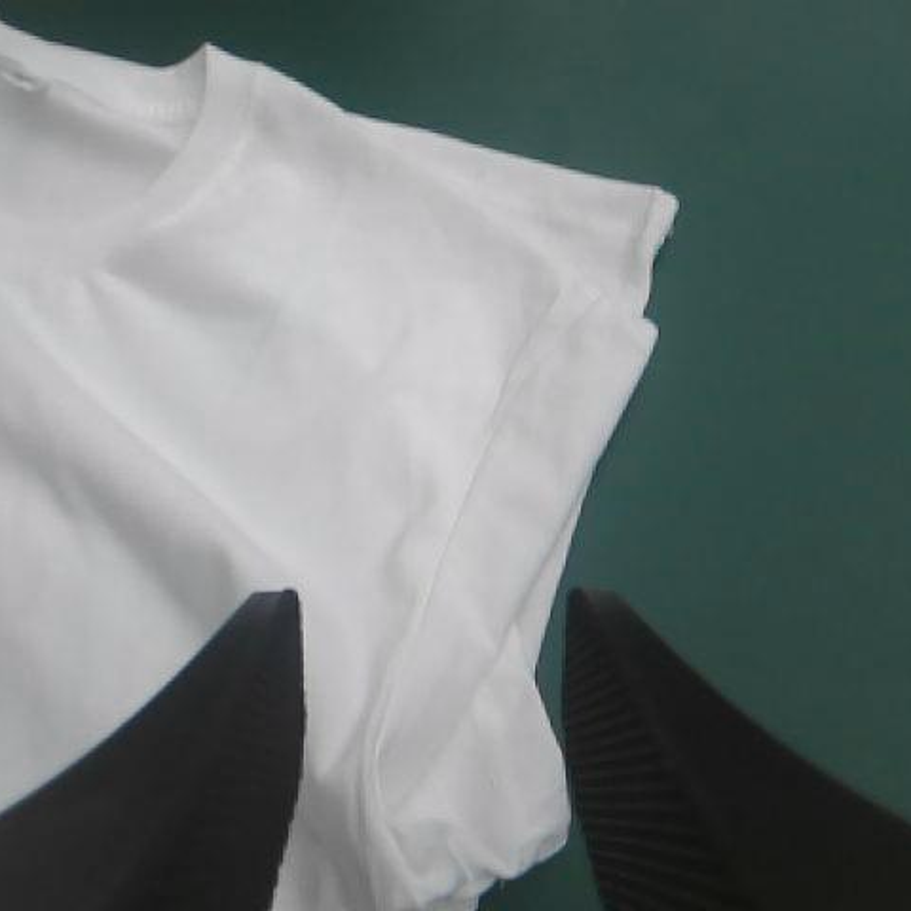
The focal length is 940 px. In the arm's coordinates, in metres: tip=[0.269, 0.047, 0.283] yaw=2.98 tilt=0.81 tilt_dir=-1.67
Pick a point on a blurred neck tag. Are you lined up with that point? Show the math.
Blurred neck tag: at (18, 78)
Spot straight below the gripper: (447, 772)
Offset right in the picture ≈ -0.190 m
Offset up in the picture ≈ 0.280 m
Picture right, in the arm's axes = (cos(yaw), sin(yaw)) = (cos(2.98), sin(2.98)) = (-0.987, 0.161)
Picture up, in the arm's axes = (-sin(yaw), cos(yaw)) = (-0.161, -0.987)
Move = offset right × picture right + offset up × picture up = -0.190 × (-0.987, 0.161) + 0.280 × (-0.161, -0.987) = (0.142, -0.307) m
Target = tip + move = (0.269, 0.047) + (0.142, -0.307) = (0.411, -0.260) m
Distance to move = √(0.142² + (-0.307)²) = 0.338 m
Lined up (within 0.02 m)? 0.338 ≥ 0.02, so no
